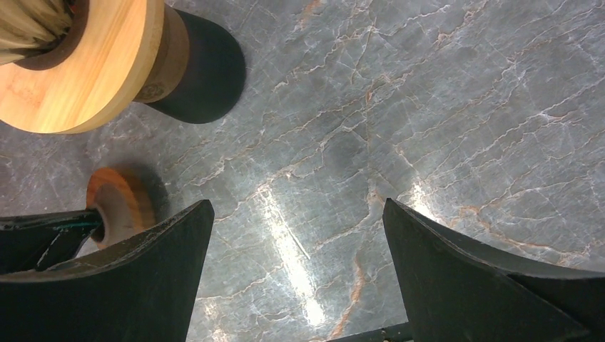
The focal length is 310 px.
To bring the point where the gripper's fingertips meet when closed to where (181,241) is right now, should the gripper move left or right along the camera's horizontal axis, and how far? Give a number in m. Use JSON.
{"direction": "left", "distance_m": 0.041}

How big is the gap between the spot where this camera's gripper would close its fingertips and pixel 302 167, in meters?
0.12

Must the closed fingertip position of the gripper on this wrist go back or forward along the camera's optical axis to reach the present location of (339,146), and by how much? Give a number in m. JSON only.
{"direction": "forward", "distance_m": 0.108}

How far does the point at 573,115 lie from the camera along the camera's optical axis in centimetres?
21.7

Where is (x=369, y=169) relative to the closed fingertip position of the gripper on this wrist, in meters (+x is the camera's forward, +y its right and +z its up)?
(0.104, 0.058, 0.020)

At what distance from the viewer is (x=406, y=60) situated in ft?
0.79

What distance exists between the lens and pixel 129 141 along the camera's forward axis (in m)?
0.31

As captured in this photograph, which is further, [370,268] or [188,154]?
[188,154]

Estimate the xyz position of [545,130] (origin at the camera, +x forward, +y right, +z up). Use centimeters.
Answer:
(22.2, 17.8, 3.0)

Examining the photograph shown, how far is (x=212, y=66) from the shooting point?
0.23 meters

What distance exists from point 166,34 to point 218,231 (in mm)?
179

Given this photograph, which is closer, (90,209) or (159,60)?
(159,60)

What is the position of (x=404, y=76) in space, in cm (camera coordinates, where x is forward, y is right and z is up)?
(24.1, 8.1, 7.5)

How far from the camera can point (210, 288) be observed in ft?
0.97

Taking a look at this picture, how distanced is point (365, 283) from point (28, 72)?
0.858 feet

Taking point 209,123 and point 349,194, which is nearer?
point 349,194

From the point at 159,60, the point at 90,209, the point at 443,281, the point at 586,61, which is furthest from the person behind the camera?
the point at 90,209

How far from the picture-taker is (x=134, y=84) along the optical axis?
0.14m

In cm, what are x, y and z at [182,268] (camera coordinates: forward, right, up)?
(11.2, -4.3, -3.6)

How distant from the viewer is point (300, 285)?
0.904ft

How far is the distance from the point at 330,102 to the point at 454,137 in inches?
3.95

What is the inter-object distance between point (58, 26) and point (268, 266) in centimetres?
22.4

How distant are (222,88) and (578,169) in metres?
0.27

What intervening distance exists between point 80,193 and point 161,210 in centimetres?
10.2

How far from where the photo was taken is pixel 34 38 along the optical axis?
131mm

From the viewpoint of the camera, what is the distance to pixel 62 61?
0.463 feet

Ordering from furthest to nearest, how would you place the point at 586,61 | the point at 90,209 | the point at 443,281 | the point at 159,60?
1. the point at 90,209
2. the point at 586,61
3. the point at 159,60
4. the point at 443,281
